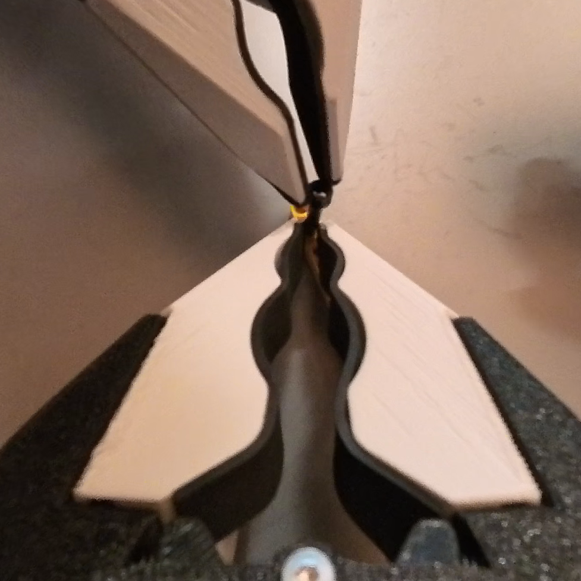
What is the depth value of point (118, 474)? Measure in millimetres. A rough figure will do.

69

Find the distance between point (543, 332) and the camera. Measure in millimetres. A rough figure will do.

157

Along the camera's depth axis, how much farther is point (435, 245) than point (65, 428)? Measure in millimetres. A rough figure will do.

87

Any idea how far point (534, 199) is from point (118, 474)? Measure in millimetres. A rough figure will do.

162

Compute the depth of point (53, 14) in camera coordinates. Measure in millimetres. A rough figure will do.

181

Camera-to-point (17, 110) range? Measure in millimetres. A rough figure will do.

171

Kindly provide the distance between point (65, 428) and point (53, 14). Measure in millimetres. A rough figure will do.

171

